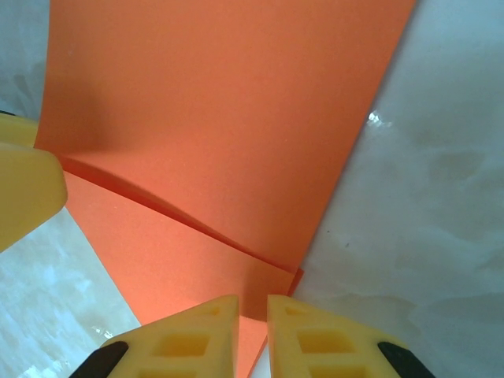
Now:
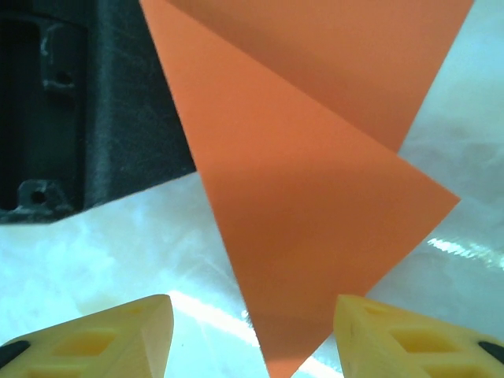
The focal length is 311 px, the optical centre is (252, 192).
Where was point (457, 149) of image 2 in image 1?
[422, 164]
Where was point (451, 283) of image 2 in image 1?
[419, 333]
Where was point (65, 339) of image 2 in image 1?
on the gripper
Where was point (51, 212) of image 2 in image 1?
moved
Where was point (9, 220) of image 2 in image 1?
moved
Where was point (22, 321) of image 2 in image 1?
[45, 328]
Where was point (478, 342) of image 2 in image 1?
on the gripper
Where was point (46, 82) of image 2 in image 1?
out of view
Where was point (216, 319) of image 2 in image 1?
hidden
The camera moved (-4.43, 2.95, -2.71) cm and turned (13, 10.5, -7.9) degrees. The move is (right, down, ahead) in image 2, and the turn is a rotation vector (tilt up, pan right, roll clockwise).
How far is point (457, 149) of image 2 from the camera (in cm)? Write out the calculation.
Match in image 1: (422, 164)
Lens distortion: small
Without the rotation = (422, 164) rotated by (-13, -10.5, 7.9) degrees = (353, 253)
Disparity in x = 353 - 457 = -104 px
Pixels from centre = 353 - 252 = 101 px
Depth = (focal length × move right - pixels from centre × move ahead) / disparity = (311 × (-4.43) - 101 × (-2.71)) / (-104) = (-1377.73 - (-273.71)) / (-104) = -1104.02 / (-104) = 10.6 cm
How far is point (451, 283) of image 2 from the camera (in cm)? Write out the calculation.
Match in image 1: (419, 333)
Lens distortion: small
Without the rotation = (419, 333) rotated by (-13, -10.5, 7.9) degrees = (343, 434)
Disparity in y = 434 - 283 = 151 px
Pixels from centre = 434 - 192 = 242 px
Depth = (focal length × move down - pixels from centre × move ahead) / disparity = (311 × 2.95 - 242 × (-2.71)) / 151 = (917.45 - (-655.82)) / 151 = 1573.27 / 151 = 10.4 cm
